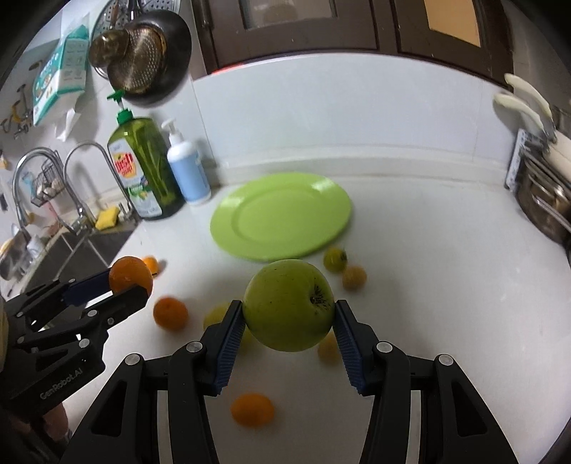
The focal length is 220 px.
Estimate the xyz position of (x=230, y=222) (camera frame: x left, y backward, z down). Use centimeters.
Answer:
(9.3, -34.3, -3.7)

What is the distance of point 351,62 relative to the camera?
0.272 meters

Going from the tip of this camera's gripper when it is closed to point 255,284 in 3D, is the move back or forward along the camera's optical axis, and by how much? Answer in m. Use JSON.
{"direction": "back", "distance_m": 0.022}

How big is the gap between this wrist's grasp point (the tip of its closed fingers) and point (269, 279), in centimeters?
3.4

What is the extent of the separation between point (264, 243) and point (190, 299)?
128 mm

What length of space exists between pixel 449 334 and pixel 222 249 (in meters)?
0.297

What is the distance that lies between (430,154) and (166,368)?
511 mm

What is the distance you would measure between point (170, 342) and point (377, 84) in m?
0.507

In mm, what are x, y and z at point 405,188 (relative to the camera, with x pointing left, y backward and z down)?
(-224, -369, -110)

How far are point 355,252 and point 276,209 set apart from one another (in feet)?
0.510

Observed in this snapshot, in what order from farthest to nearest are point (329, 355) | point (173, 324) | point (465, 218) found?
1. point (465, 218)
2. point (173, 324)
3. point (329, 355)

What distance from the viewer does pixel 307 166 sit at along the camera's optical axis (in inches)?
16.64

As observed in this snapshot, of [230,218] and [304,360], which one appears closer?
[304,360]

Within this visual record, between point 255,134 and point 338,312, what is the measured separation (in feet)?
1.314

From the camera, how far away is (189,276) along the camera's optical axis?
289mm

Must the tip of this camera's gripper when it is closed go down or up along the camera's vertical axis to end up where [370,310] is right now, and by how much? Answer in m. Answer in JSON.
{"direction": "down", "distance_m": 0.032}

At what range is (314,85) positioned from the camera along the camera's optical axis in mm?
315

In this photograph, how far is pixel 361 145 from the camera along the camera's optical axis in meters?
0.388

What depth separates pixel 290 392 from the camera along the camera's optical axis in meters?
0.167

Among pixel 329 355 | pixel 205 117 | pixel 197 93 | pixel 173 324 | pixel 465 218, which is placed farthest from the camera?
pixel 205 117

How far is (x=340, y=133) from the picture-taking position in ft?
1.237

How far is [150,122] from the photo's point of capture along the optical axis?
0.314 m

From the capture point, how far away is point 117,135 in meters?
0.279

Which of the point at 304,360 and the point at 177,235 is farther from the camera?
the point at 177,235

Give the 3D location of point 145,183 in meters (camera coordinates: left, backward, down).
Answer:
(0.279, -0.350, -0.120)

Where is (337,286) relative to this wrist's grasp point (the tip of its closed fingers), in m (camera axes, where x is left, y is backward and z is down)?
(-0.055, -0.115, 0.010)

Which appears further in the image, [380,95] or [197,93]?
[197,93]
